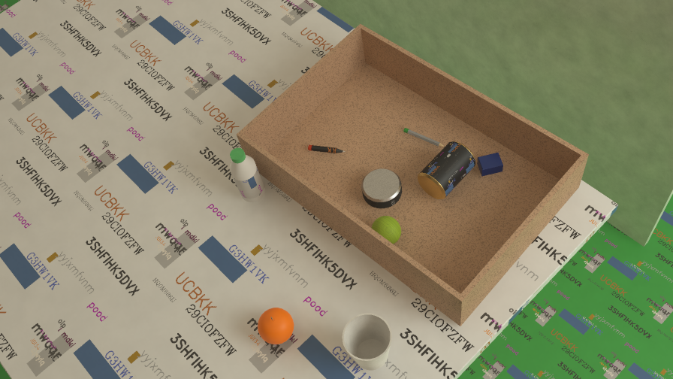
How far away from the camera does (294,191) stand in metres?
1.512

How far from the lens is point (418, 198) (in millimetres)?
1519

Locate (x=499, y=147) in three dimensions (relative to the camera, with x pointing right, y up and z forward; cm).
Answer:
(35.8, 9.1, 156.2)

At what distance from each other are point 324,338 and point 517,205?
48.4 centimetres

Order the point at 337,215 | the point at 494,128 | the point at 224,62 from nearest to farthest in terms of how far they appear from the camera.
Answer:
the point at 337,215 → the point at 494,128 → the point at 224,62

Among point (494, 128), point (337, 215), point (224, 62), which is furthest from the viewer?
point (224, 62)

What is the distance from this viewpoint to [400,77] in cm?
167.1

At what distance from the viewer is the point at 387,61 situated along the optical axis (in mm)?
1662

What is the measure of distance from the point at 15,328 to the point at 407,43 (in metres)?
1.449

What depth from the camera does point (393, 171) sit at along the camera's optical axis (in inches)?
61.62

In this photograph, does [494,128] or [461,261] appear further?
[494,128]

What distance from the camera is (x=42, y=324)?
1477 millimetres

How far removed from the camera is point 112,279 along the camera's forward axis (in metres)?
1.513

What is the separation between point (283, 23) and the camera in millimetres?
1855

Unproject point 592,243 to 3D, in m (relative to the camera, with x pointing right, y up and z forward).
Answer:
(0.753, -0.158, 2.098)

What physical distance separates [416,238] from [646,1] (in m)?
0.686

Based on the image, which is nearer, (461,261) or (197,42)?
(461,261)

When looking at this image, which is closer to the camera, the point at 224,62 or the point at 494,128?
the point at 494,128

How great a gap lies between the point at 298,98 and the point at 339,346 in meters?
0.568

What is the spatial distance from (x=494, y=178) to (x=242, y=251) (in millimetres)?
559

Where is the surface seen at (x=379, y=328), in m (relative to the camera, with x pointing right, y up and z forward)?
(0.080, -0.257, 1.321)

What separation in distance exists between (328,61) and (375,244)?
1.552 ft

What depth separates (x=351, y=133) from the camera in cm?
163.4
